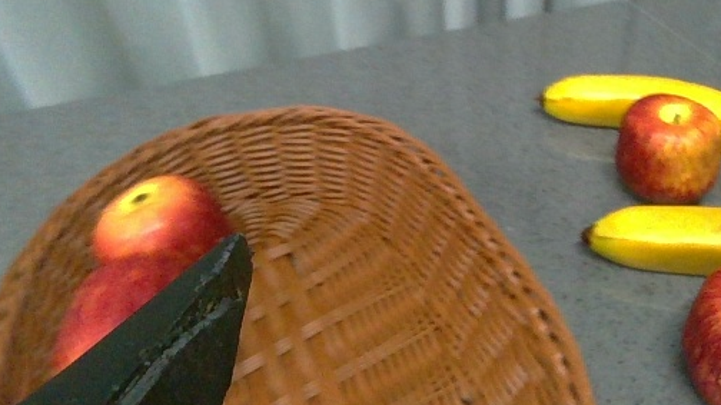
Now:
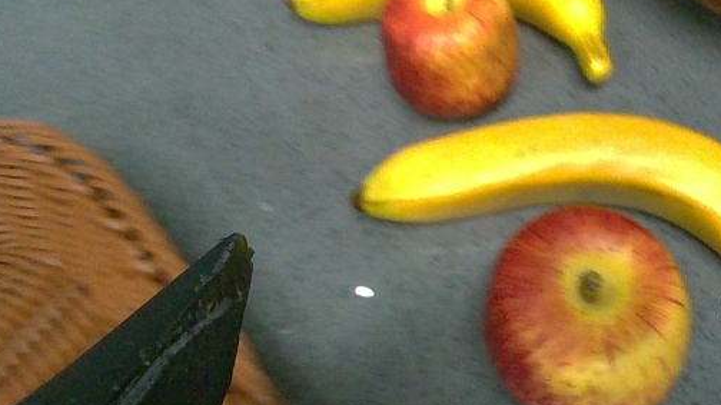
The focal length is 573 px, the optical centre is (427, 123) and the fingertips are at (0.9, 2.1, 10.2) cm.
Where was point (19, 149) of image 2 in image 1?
[382, 135]
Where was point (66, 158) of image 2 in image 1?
[412, 147]
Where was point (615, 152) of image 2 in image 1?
out of view
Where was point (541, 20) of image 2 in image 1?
out of view
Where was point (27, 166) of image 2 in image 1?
[382, 147]
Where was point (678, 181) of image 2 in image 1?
out of view
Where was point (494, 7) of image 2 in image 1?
[713, 127]
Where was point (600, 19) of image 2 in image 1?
out of view
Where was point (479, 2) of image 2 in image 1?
[702, 120]
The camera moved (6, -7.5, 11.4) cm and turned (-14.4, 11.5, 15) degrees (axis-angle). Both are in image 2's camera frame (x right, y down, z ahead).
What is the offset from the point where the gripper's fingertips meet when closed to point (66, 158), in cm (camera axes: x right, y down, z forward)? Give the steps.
Same point in image 1: (412, 147)
Lens distortion: small
Corrected for the turn = (412, 147) rotated by (14.4, -11.5, -15) degrees = (282, 20)
Disparity in x = 282 - 66 = 216 px
Pixels from centre = 282 - 427 = -145 px
Depth = (focal length * move right - pixels from centre * move ahead) / disparity = (573 * 6 - (-145) * 11.4) / 216 = (3438 - (-1653)) / 216 = 5091 / 216 = 23.6 cm
Right of the camera = (x - centre x) * depth / focal length = (66 - 427) * 23.6 / 573 = -14.9 cm
Down from the camera = (y - centre y) * depth / focal length = (158 - 123) * 23.6 / 573 = 1.4 cm
From the fingertips = (right, down, depth) - fingertips = (-14.9, 1.4, 23.6) - (0.9, 2.1, 10.2) = (-15.8, -0.7, 13.4) cm
Would the fingertips close on that exact spot? no
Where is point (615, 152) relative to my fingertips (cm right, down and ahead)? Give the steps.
Same point in image 1: out of view, so can't triangulate
Depth ≈ 24.1 cm
Right of the camera = (x - centre x) * depth / focal length = (615 - 427) * 24.1 / 573 = 7.9 cm
Down from the camera = (y - centre y) * depth / focal length = (152 - 123) * 24.1 / 573 = 1.2 cm
From the fingertips = (right, down, depth) - fingertips = (7.9, 1.2, 24.1) - (0.9, 2.1, 10.2) = (7.0, -0.9, 13.9) cm
Would the fingertips close on that exact spot? no
